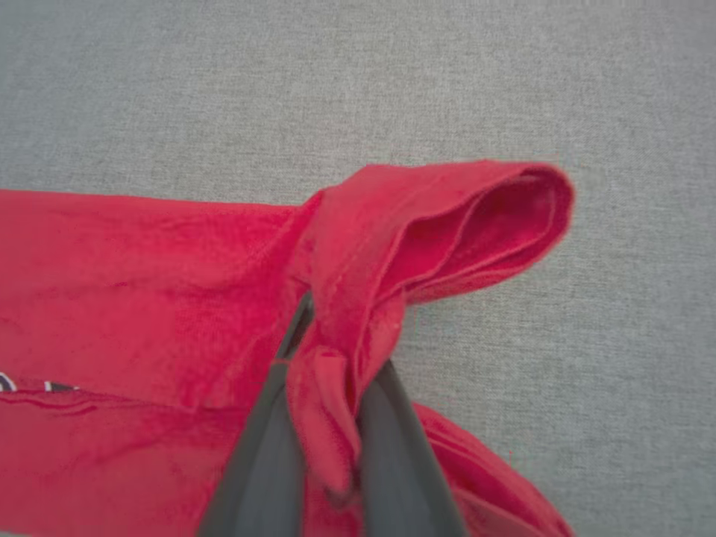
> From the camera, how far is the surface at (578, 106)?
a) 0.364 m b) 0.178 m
b)
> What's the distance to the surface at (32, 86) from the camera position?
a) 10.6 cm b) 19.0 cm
b)
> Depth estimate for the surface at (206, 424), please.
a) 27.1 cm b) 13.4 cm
b)
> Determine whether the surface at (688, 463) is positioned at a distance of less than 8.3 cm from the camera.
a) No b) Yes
a)
